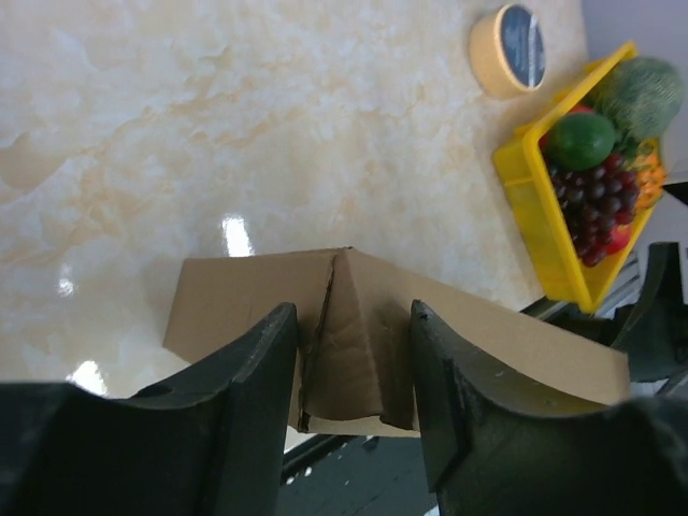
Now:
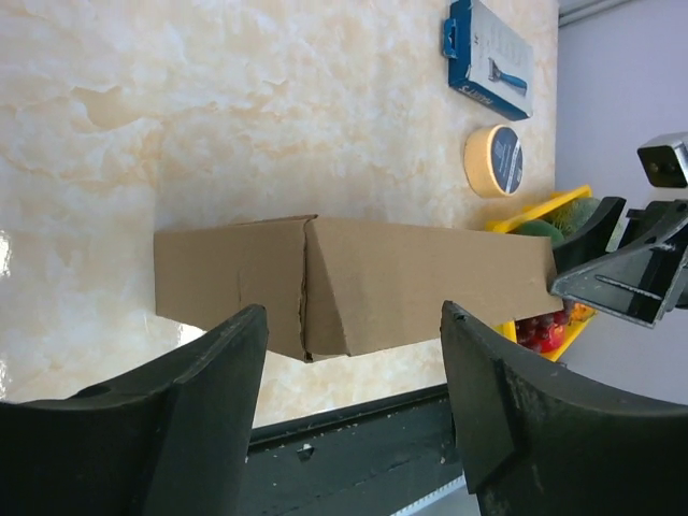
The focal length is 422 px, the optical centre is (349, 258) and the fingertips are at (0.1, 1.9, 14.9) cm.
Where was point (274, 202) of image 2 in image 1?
[257, 198]
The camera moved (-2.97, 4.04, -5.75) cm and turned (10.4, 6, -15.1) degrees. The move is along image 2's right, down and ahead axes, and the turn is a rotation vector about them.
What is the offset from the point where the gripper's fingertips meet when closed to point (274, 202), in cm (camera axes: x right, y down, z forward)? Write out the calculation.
Match in image 1: (257, 198)
Lens distortion: small
With the camera's turn undone = (257, 198) rotated by (-10.4, -6, 15.1) degrees = (221, 246)
Parallax in x = 221 − 274 = -53 px
Pixels from centre = 221 − 349 = -128 px
Depth = (focal length × move right − pixels from centre × move ahead) ÷ parallax = (422 × (-2.97) − (-128) × (-5.75)) ÷ (-53) = (-1253.34 − 736) ÷ (-53) = -1989.34 ÷ (-53) = 37.5 cm
Right of the camera = (x − centre x) × depth ÷ focal length = (274 − 349) × 37.5 ÷ 422 = -6.7 cm
Down from the camera = (y − centre y) × depth ÷ focal length = (202 − 258) × 37.5 ÷ 422 = -5.0 cm
Offset = (right, down, depth) − fingertips = (-6.7, -5.0, 37.5) − (0.1, 1.9, 14.9) = (-6.8, -6.9, 22.6) cm
Would closing now pinch that exact spot? no
